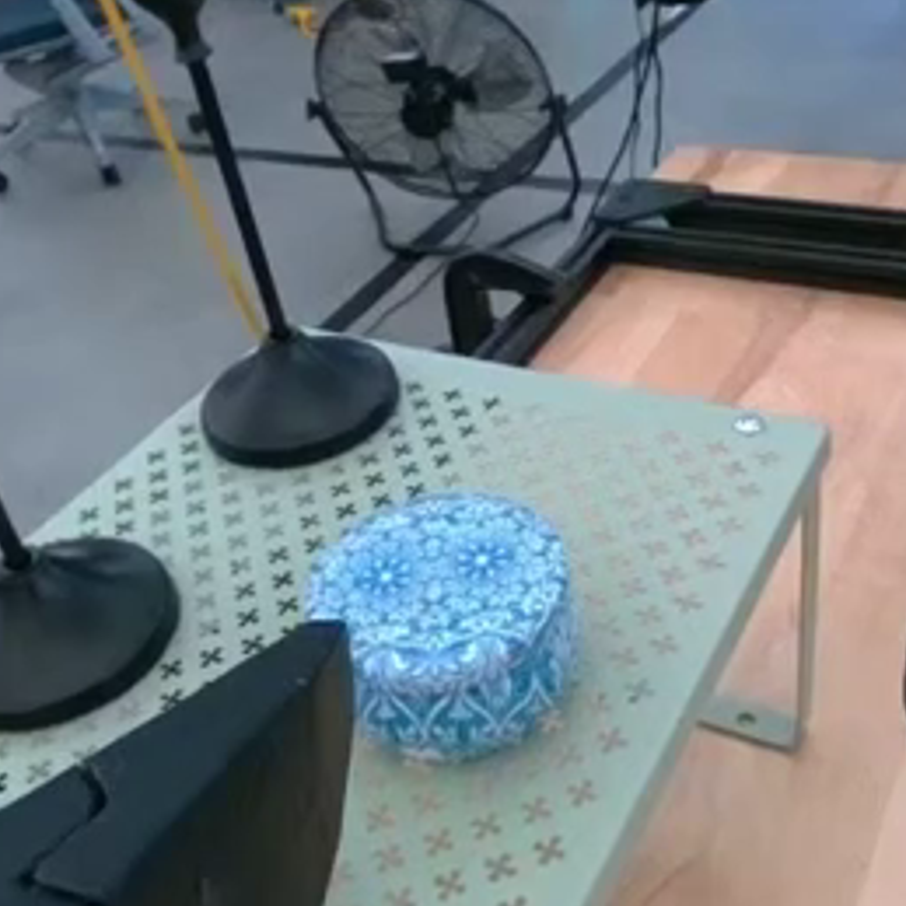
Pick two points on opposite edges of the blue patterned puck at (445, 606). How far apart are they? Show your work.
Physical size ≈ 6.5 cm
Edge pixels: (408, 500), (497, 751)
Size in pixels = √((497 - 408)² + (751 - 500)²) = 266 px
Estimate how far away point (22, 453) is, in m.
2.166
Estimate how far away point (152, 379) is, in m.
2.317
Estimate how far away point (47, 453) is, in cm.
215.6
